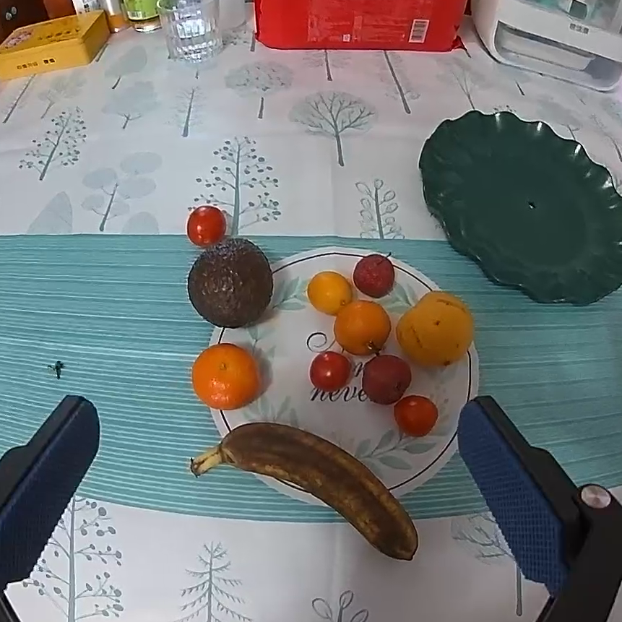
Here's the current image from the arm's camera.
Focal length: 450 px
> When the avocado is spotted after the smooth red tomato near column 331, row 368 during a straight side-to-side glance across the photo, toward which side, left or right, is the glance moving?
left
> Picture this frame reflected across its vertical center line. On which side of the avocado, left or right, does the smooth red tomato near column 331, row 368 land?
left
